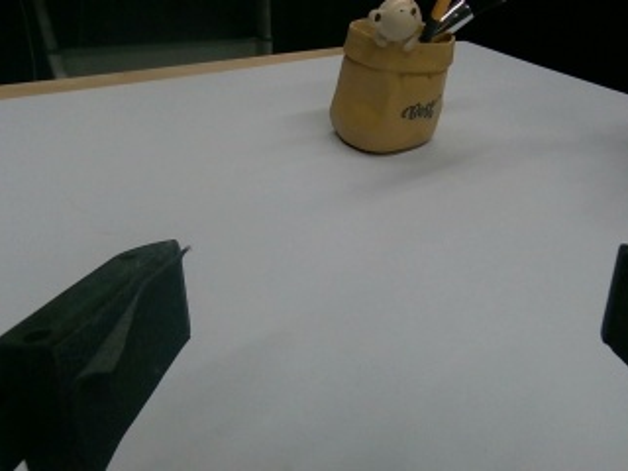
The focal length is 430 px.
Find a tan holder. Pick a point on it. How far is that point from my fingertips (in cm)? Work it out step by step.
Where the fingertips would meet: at (388, 264), depth ≈ 11.4 cm
Tan holder: at (387, 103), depth ≈ 28.6 cm
Forward = object depth - fingertip depth = 28.6 - 11.4 = 17.2 cm
Right of the fingertips ≈ 1.4 cm
Down from the fingertips ≈ -9.7 cm
Distance = √(forward² + right² + down²) = √(17.2² + 1.4² + (-9.7)²) = 19.8 cm
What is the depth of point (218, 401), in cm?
14.9
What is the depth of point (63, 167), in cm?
25.9
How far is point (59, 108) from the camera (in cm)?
32.5
